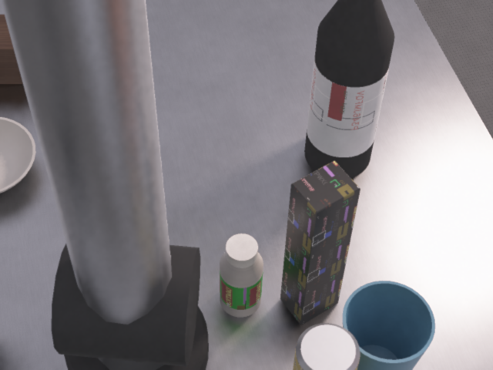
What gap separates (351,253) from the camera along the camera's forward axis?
0.969m

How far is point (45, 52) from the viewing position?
0.502 metres

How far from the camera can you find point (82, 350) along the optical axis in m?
0.781

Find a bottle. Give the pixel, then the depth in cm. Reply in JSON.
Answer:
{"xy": [240, 276], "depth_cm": 86.4}

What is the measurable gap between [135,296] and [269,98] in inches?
17.10

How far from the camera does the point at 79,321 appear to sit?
30.06 inches

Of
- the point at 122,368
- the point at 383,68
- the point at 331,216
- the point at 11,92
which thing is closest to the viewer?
the point at 331,216

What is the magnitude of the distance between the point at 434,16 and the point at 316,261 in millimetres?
1846

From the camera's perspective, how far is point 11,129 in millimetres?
1038

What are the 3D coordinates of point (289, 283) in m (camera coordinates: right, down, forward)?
(0.041, 0.095, 0.890)

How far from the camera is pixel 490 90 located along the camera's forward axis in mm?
2370

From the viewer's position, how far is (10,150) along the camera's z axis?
3.404 feet

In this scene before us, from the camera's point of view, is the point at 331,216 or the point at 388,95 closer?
the point at 331,216

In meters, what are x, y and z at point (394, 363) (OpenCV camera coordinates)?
(0.127, 0.152, 0.784)

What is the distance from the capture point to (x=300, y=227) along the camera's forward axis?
31.65 inches

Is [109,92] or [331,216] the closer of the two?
[109,92]

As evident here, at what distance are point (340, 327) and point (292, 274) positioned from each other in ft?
0.389

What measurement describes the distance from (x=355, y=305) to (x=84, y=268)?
0.867ft
